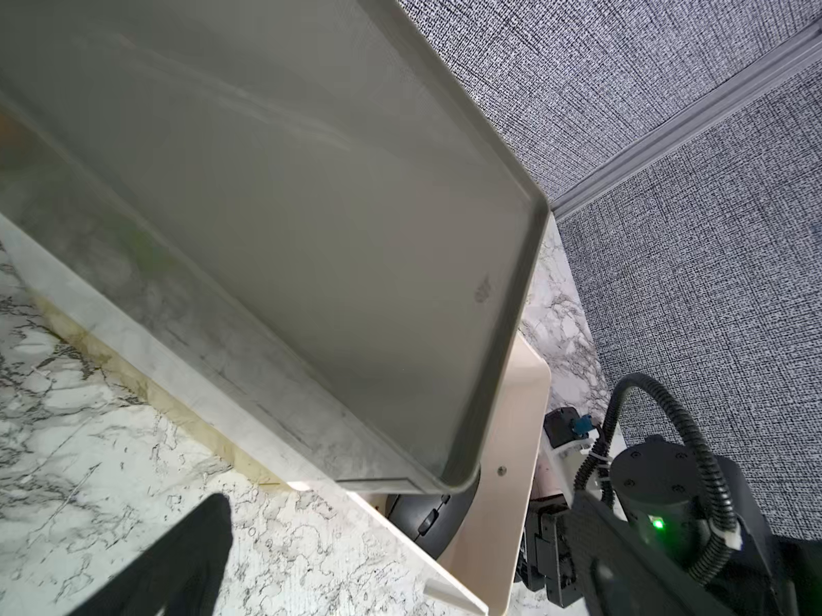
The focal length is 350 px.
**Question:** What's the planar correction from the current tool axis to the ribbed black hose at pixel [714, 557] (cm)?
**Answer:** 18.9 cm to the right, 12.2 cm down.

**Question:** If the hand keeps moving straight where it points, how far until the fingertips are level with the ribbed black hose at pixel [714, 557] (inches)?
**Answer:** 2.2 in.

